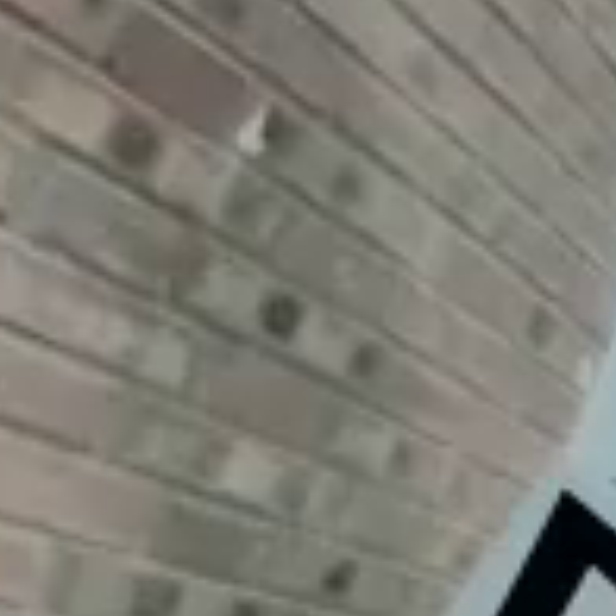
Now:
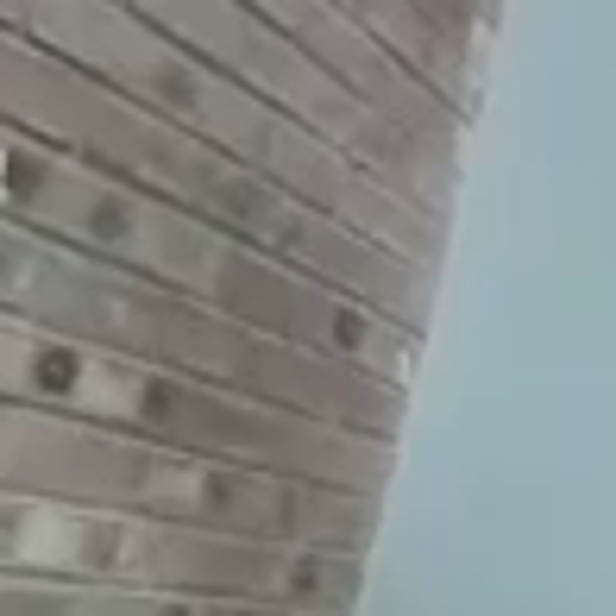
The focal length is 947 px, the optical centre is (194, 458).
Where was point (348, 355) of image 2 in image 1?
[537, 351]
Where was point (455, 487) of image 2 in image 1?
out of view
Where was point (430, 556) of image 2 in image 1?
hidden
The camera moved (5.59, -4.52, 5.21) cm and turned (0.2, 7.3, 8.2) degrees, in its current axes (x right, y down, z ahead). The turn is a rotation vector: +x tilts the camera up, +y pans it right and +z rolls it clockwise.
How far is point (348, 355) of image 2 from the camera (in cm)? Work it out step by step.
Match in image 1: (537, 351)
Lens distortion: too large to triangulate
Estimated depth ≈ 88.6 cm
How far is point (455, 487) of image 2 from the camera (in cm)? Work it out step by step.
Match in image 1: out of view, so can't triangulate
Estimated depth ≈ 93.2 cm
